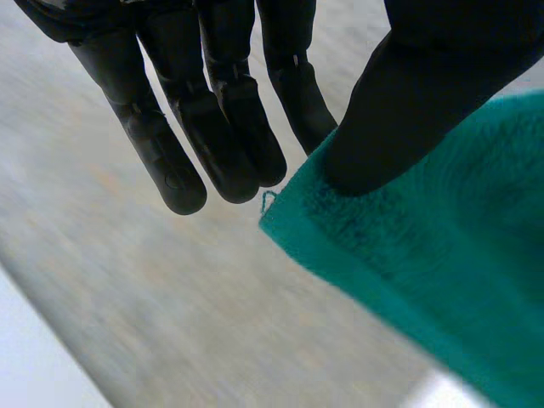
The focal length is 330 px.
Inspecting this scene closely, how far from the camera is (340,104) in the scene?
577 mm

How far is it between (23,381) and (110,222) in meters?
0.249

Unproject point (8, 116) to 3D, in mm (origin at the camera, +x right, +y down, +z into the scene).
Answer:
(-488, -168, 611)

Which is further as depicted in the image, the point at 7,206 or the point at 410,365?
the point at 7,206

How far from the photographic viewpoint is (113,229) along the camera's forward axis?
55.7cm

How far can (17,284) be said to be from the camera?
1.790 ft

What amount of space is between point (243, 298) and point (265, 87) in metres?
0.365

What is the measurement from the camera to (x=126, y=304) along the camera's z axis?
0.531m

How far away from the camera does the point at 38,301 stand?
1.770ft

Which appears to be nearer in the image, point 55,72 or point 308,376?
point 308,376

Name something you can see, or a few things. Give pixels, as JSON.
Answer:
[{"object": "towel", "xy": [425, 255]}]

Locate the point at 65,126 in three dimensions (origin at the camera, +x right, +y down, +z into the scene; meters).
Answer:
(-0.377, -0.146, 0.600)

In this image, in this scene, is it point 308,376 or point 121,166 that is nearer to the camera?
point 308,376

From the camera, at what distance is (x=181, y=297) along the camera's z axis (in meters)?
0.528

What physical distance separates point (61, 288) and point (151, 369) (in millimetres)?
200

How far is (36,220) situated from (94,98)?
0.240 m

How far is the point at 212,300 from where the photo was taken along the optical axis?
0.524 meters

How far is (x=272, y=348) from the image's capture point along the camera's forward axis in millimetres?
504
